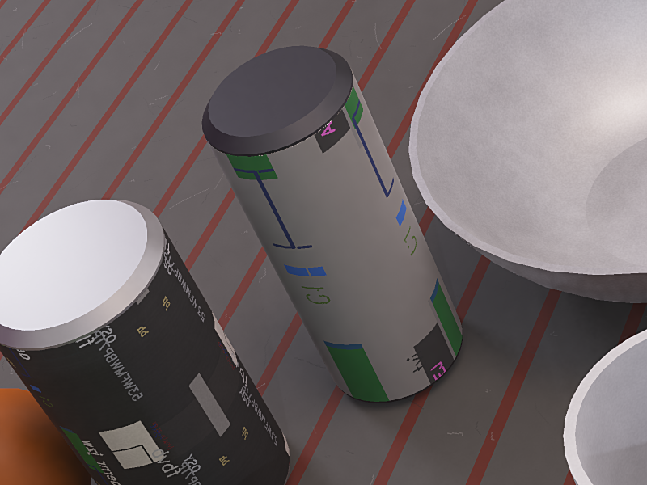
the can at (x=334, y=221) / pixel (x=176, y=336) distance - 0.064 m
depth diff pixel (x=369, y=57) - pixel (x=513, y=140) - 0.116 m
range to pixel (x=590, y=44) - 0.642 m
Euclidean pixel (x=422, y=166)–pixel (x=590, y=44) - 0.109 m
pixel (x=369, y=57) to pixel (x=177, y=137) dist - 0.100 m
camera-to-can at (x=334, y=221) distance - 0.518 m
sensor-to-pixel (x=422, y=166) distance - 0.581 m
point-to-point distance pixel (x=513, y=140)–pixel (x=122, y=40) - 0.285 m
